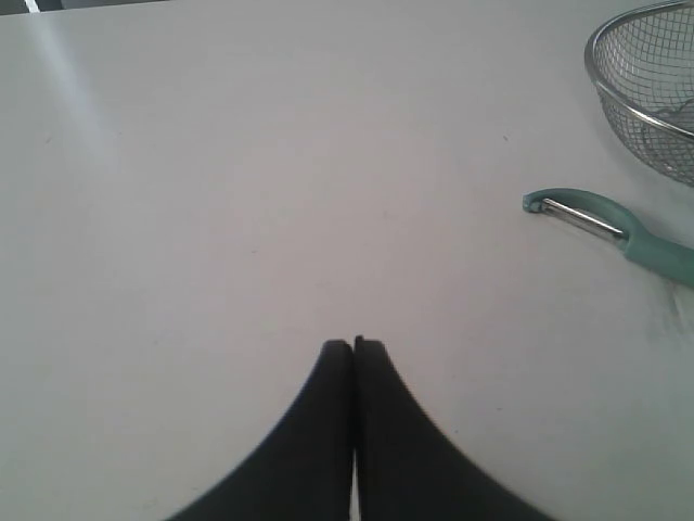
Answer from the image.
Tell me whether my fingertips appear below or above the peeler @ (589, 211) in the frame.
In the frame, the fingertips are below the peeler @ (589, 211).
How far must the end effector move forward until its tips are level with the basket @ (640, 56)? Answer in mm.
It's 347mm.
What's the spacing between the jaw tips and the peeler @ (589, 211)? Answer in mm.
It measures 264mm.
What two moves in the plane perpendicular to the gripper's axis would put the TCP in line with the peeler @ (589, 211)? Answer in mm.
Move 149mm right and 30mm down.
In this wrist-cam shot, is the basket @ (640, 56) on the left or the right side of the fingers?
Right!
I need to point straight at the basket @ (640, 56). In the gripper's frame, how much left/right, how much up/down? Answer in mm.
Move the gripper 231mm right and 55mm up.
